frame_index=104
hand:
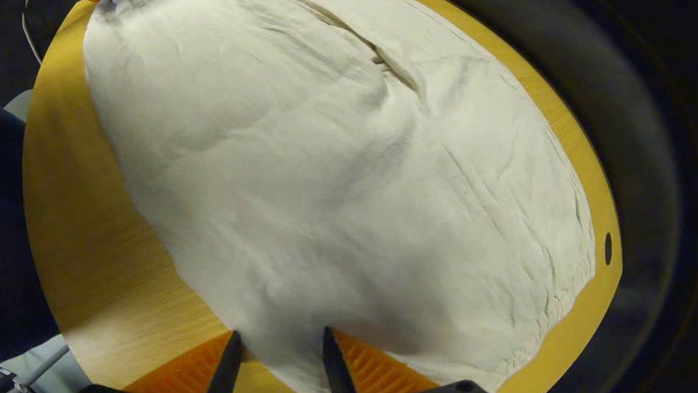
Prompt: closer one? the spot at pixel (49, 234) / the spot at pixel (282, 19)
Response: The spot at pixel (49, 234)

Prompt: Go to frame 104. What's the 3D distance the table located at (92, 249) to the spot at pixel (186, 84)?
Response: Around 15 centimeters

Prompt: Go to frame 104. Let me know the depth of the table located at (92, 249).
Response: Around 12 centimeters

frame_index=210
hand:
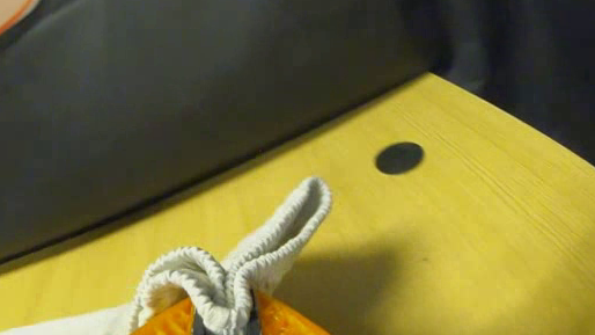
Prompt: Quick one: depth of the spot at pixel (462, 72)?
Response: Around 53 centimeters

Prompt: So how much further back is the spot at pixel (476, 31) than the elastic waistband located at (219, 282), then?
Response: Around 36 centimeters

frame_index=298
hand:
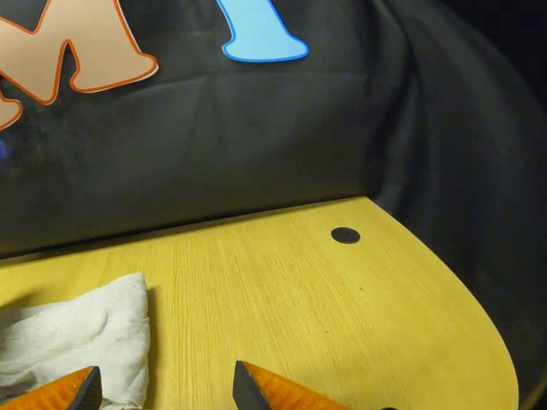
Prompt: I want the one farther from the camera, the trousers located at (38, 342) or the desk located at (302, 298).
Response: The desk

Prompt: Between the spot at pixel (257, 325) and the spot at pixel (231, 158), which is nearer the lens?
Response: The spot at pixel (257, 325)

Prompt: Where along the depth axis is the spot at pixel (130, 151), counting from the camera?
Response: Around 44 centimeters

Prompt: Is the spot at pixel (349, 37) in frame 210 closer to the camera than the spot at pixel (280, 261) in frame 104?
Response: No

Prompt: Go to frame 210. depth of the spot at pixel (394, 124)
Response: Around 46 centimeters

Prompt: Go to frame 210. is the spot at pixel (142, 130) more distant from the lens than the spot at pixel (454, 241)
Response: Yes

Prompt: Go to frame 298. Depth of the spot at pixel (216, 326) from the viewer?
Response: Around 33 centimeters

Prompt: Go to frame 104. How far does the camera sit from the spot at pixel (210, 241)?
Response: Around 14 centimeters

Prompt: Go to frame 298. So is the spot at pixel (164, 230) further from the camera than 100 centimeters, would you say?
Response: No

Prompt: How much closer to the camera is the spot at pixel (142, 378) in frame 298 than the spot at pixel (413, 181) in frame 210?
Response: 16 centimeters

